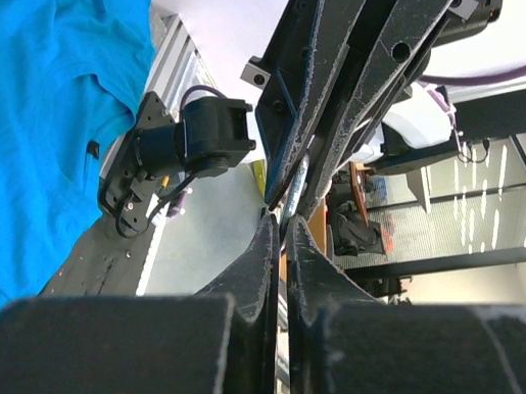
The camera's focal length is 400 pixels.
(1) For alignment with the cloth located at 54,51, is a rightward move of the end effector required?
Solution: nope
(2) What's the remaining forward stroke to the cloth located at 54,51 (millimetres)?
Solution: about 259mm
